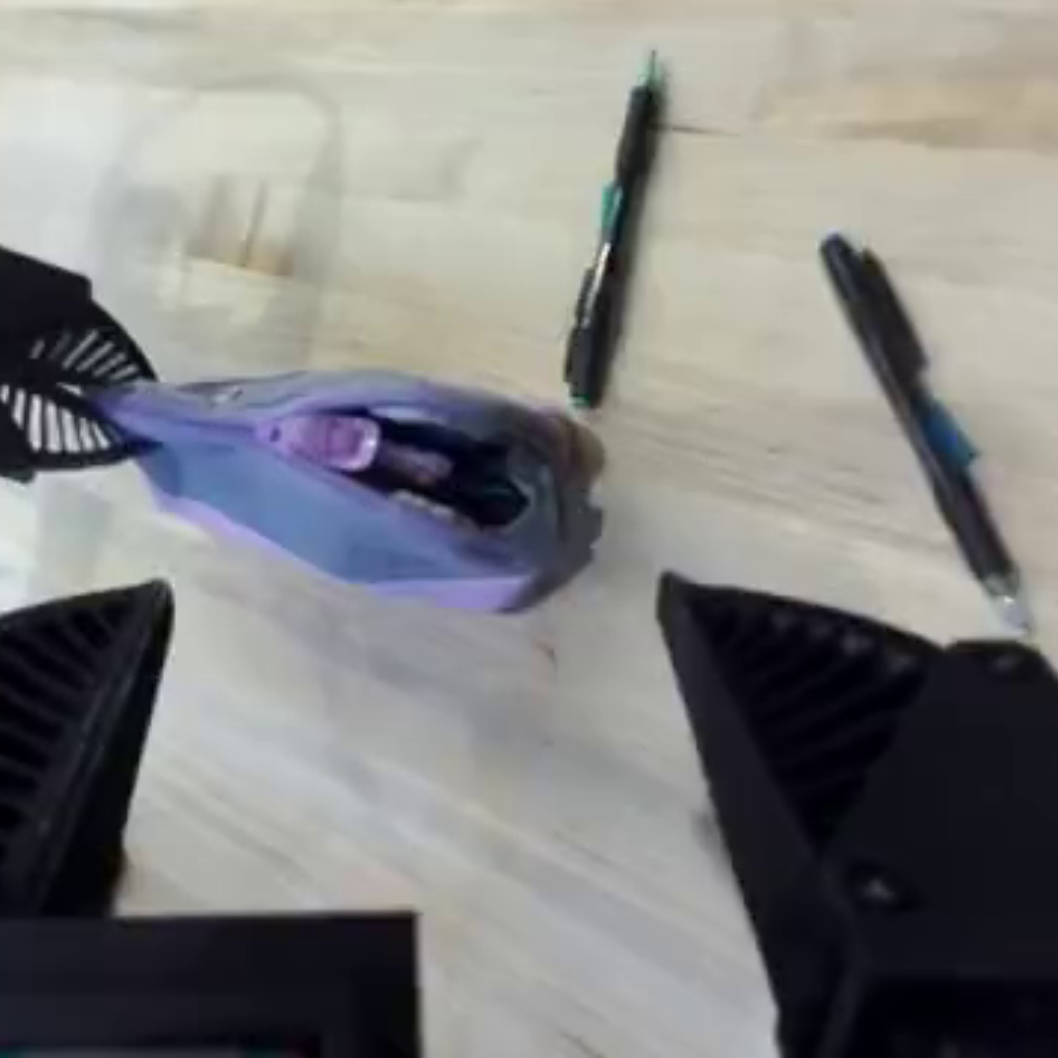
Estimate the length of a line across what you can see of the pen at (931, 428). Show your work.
Actual span ≈ 14.5 cm
Endpoints: (838, 235), (1030, 633)
Span in pixels = √((1030 − 838)² + (633 − 235)²) = 442 px
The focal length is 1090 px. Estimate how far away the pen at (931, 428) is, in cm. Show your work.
Distance from the camera = focal length × actual span / span in pixels = 1090 × 14.5 / 442 = 35.8 cm
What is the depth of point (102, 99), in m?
0.646
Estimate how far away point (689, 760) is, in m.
0.379
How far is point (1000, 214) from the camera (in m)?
0.354
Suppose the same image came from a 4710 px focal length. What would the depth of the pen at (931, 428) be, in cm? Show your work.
Distance from the camera = focal length × actual span / span in pixels = 4710 × 14.5 / 442 = 154.5 cm
